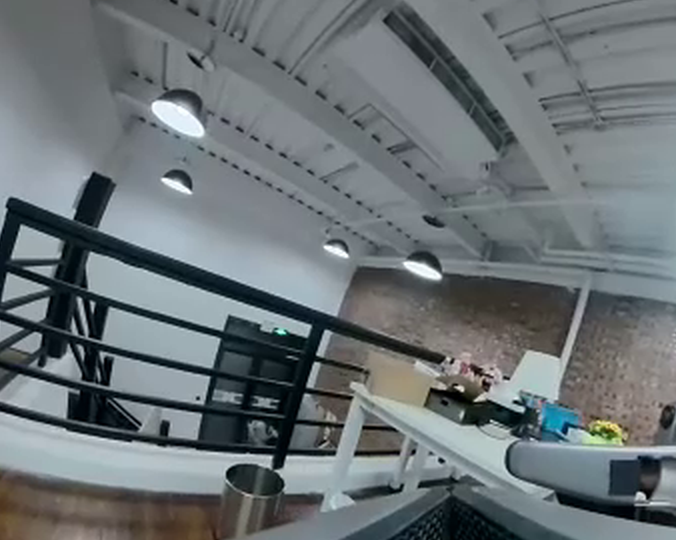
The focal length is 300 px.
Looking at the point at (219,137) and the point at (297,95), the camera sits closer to the point at (297,95).
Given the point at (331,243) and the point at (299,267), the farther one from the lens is the point at (299,267).
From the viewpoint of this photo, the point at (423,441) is 0.8 meters away.
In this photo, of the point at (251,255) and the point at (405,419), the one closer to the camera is the point at (405,419).
